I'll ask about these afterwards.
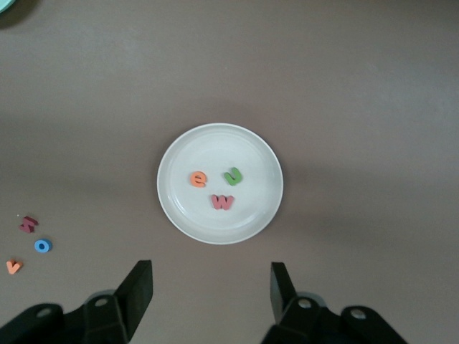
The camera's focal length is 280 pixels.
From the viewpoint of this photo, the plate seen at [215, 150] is 17.5 inches away.
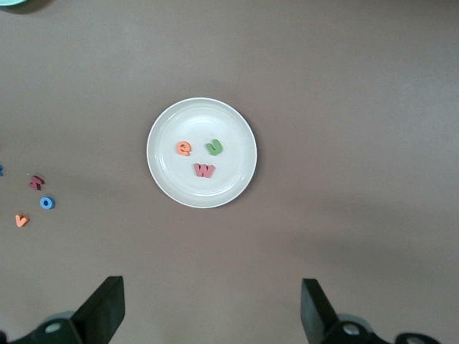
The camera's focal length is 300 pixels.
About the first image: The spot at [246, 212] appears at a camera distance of 18.4 inches.
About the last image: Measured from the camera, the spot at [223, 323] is 24.7 inches away.
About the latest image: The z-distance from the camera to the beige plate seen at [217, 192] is 22.3 inches.
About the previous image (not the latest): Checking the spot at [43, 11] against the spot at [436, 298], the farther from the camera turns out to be the spot at [436, 298].
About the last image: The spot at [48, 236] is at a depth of 24.8 inches.
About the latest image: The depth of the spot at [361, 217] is 21.9 inches.
